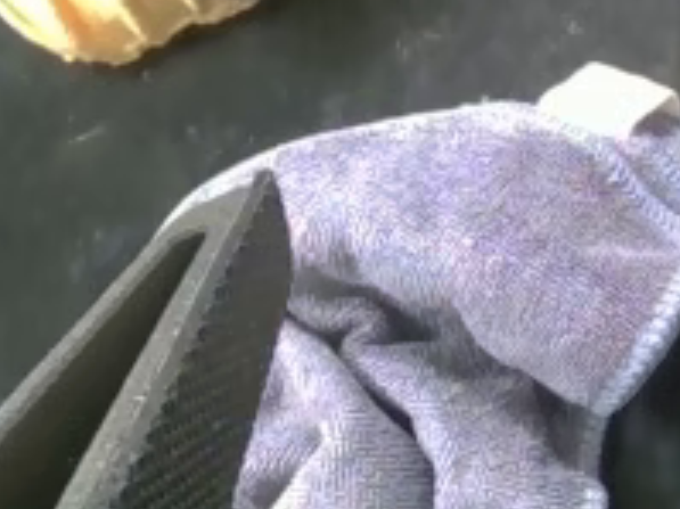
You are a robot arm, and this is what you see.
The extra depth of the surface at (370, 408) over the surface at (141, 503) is 15 centimetres.
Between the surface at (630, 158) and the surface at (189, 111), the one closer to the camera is the surface at (630, 158).
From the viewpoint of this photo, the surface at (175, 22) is 36 centimetres away.
